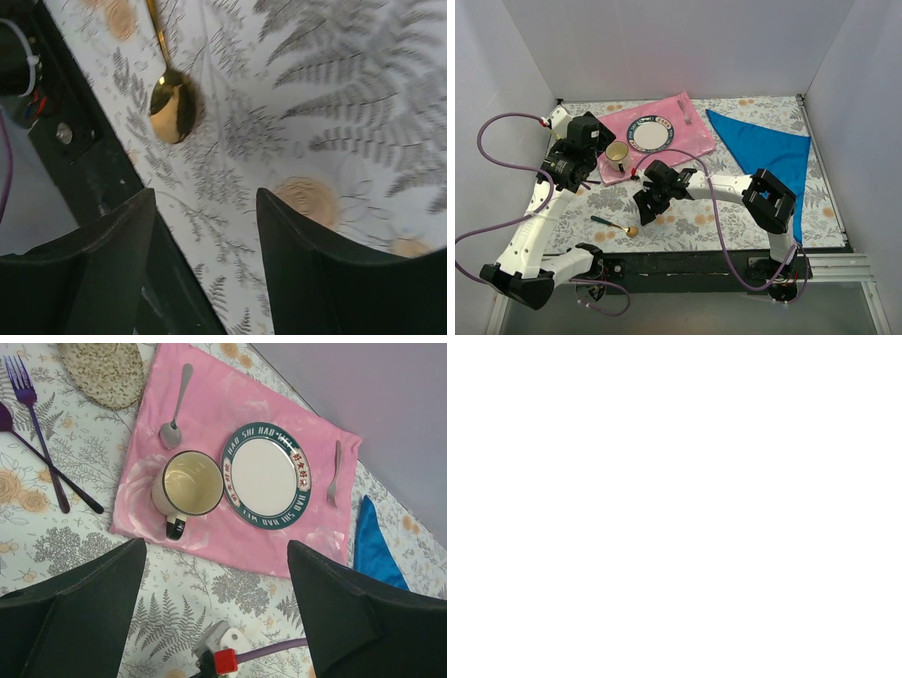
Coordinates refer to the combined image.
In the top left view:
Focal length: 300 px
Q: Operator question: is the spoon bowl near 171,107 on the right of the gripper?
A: no
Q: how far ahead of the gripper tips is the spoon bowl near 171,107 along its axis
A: 6.3 cm
